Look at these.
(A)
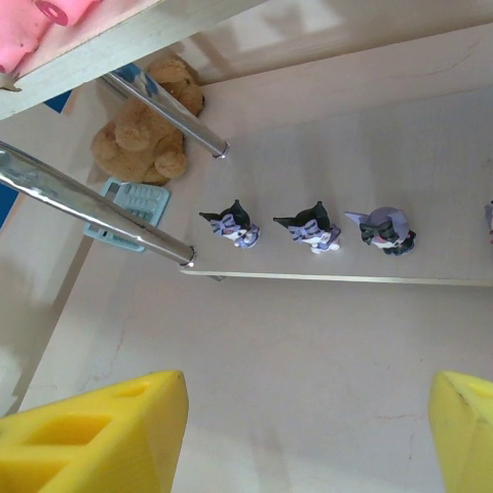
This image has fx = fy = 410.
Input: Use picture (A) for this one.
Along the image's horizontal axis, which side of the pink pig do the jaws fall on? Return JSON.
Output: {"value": "right"}
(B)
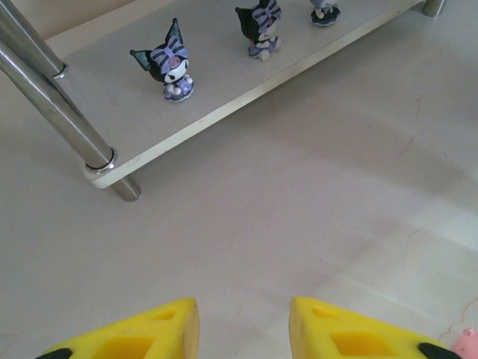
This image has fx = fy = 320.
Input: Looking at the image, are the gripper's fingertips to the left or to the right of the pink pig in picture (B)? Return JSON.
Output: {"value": "left"}
